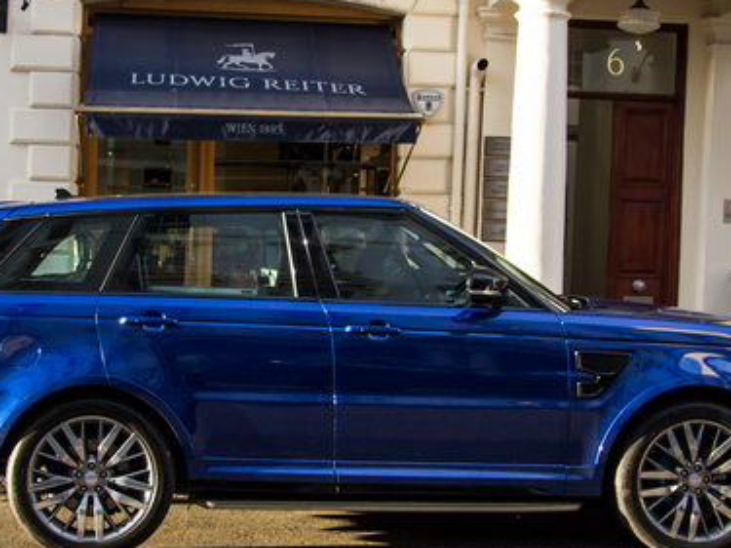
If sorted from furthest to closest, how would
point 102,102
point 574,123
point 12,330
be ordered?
point 574,123 → point 102,102 → point 12,330

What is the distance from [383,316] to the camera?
5.29 meters

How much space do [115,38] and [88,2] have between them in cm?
50

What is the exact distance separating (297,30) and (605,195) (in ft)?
12.6

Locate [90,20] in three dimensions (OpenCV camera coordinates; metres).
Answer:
(-2.79, -2.57, 10.51)

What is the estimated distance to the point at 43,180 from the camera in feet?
33.3

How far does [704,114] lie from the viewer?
37.6 ft

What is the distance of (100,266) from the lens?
530 cm

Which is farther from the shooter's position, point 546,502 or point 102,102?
point 102,102

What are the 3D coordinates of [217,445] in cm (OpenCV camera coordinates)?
(-73, 85, 519)

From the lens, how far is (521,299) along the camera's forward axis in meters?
5.46

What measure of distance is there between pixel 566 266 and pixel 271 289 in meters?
7.19

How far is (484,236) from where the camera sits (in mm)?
10950

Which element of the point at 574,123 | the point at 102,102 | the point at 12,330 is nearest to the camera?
the point at 12,330

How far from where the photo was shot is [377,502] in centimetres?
528

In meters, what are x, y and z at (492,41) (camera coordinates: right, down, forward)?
(1.32, -2.42, 11.00)

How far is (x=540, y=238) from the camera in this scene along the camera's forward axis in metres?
9.55

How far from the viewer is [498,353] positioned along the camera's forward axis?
17.5 feet

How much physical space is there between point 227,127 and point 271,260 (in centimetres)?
438

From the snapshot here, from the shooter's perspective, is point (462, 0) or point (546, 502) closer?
point (546, 502)

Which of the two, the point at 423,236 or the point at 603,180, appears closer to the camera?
the point at 423,236

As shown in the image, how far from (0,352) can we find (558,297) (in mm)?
2903

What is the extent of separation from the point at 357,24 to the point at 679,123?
369 cm
